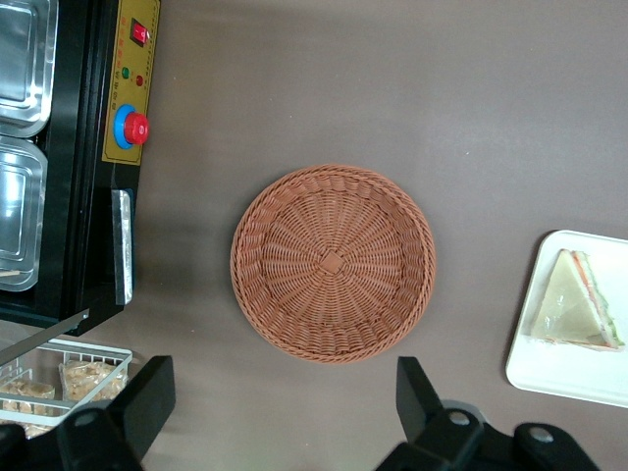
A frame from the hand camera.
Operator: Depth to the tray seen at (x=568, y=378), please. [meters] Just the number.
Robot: 0.612
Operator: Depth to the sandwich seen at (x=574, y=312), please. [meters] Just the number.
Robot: 0.592
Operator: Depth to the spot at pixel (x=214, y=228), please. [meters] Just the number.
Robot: 0.595
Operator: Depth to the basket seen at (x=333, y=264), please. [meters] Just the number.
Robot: 0.587
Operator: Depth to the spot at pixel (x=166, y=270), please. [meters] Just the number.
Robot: 0.610
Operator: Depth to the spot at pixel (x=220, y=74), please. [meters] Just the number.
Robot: 0.556
